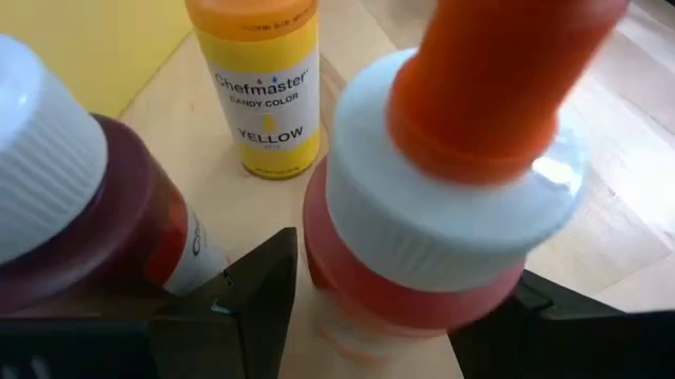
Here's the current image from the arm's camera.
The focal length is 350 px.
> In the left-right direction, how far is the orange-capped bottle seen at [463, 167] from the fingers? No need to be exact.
right: 5 millimetres
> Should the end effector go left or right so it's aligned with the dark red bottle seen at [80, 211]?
left
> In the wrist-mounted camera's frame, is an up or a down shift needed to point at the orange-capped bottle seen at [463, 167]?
up
